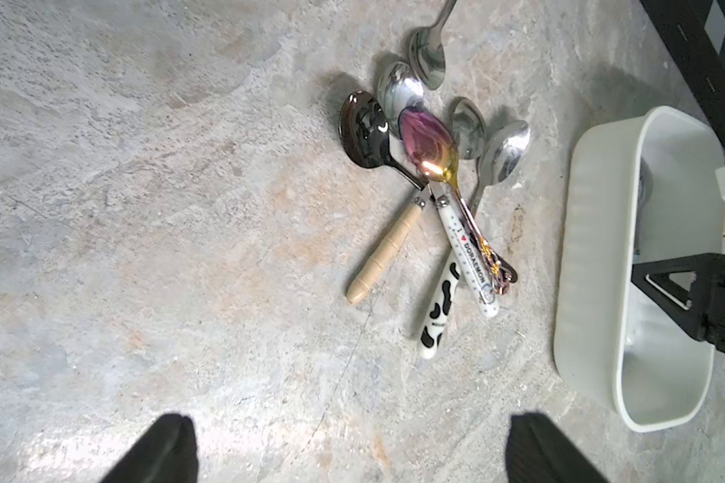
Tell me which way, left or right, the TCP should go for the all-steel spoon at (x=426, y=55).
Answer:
For the all-steel spoon at (x=426, y=55), it's right.
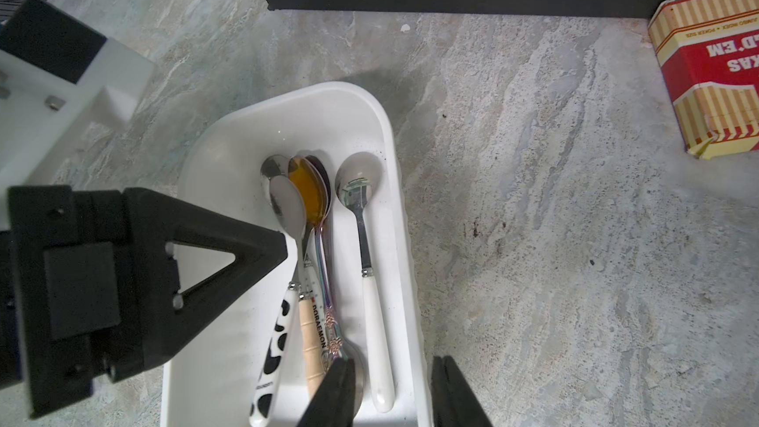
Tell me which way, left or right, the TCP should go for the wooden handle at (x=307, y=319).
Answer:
For the wooden handle at (x=307, y=319), it's left.
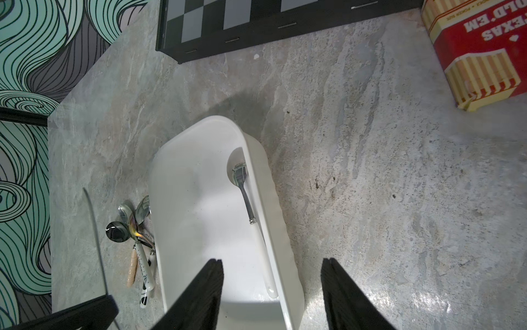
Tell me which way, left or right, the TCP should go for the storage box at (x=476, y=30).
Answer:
For the storage box at (x=476, y=30), it's right.
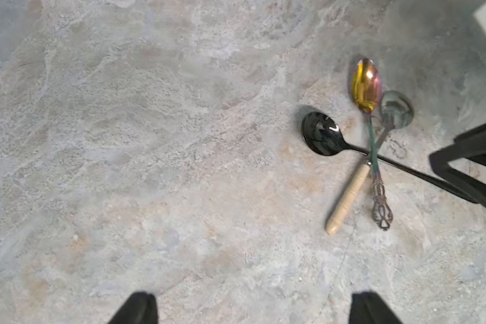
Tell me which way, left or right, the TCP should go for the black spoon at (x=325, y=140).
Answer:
For the black spoon at (x=325, y=140), it's right.
